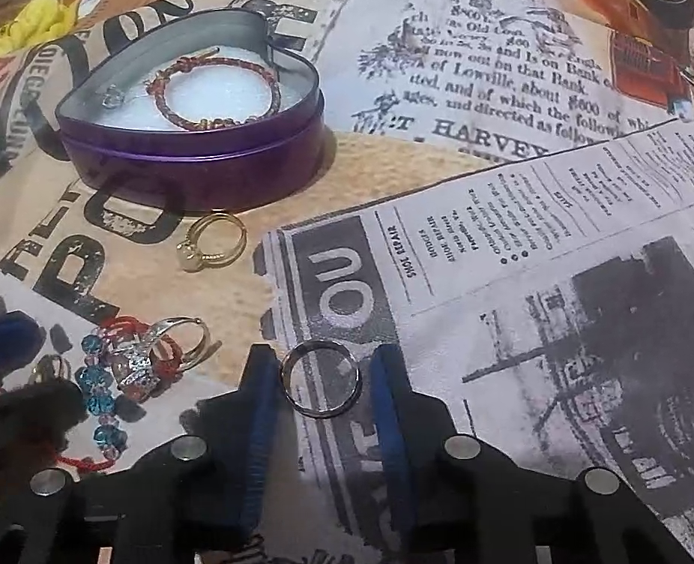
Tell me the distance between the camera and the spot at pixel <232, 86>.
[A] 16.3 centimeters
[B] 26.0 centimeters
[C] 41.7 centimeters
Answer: [A]
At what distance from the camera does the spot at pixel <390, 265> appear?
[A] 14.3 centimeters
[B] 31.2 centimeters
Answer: [A]
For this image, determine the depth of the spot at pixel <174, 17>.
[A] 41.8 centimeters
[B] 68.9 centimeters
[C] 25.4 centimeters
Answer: [C]
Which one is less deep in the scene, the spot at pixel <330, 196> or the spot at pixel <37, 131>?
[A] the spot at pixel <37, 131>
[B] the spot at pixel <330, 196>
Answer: [B]
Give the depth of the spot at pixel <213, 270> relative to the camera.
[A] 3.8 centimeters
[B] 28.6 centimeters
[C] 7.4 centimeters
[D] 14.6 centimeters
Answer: [D]
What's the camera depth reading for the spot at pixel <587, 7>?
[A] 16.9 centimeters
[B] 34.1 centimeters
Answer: [B]
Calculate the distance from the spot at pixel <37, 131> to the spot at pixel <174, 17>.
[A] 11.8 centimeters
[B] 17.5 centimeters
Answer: [A]
